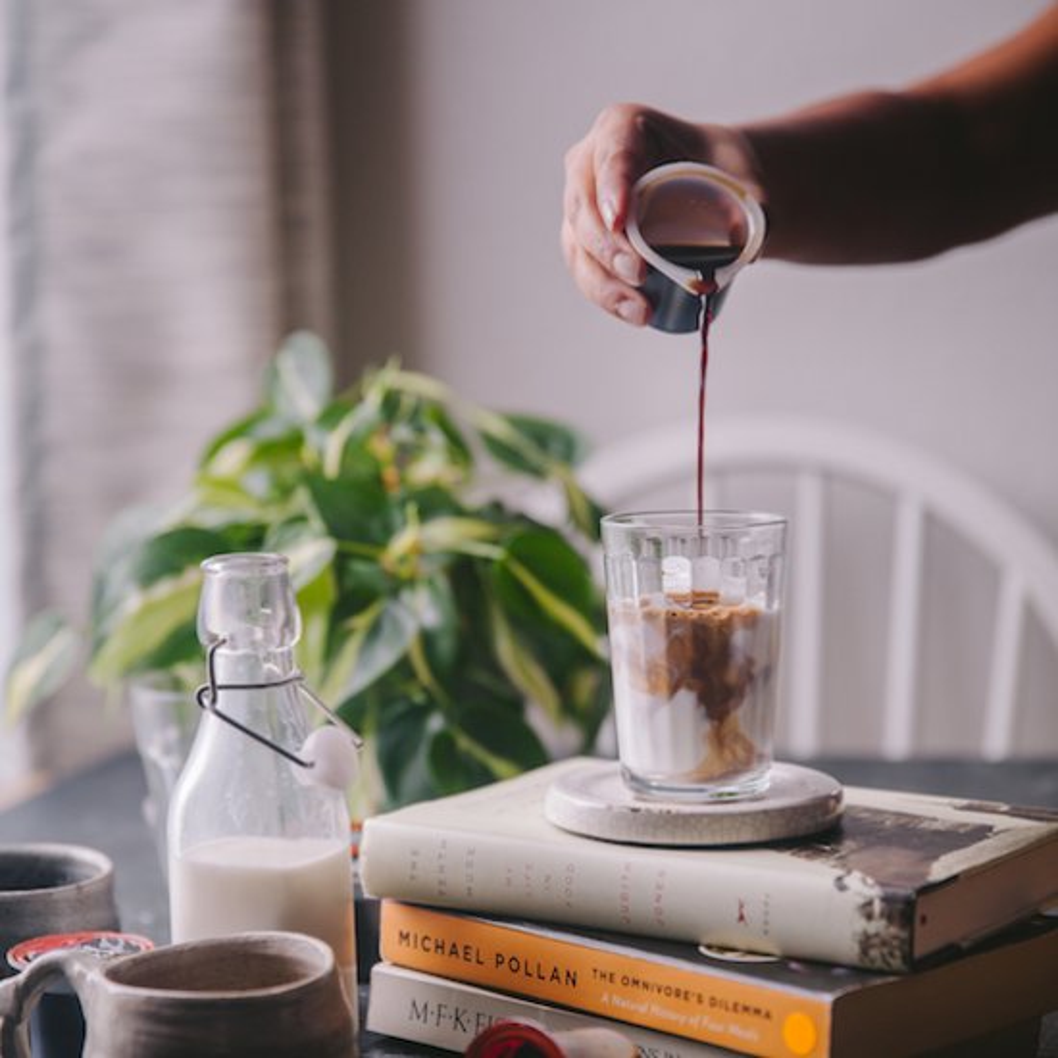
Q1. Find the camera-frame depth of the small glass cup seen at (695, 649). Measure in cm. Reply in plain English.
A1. 102.9 centimetres from the camera.

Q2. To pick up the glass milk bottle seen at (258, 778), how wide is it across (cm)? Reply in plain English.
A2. About 6.8 centimetres.

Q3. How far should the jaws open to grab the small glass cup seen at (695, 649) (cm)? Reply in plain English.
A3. 6.8 centimetres or so.

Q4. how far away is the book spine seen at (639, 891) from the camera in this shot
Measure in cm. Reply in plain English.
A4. Roughly 100.1 centimetres from the viewpoint.

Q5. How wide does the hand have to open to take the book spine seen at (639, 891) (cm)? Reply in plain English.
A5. Approximately 3.4 centimetres.

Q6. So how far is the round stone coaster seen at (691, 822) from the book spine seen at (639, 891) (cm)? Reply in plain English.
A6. Approximately 3.6 centimetres.

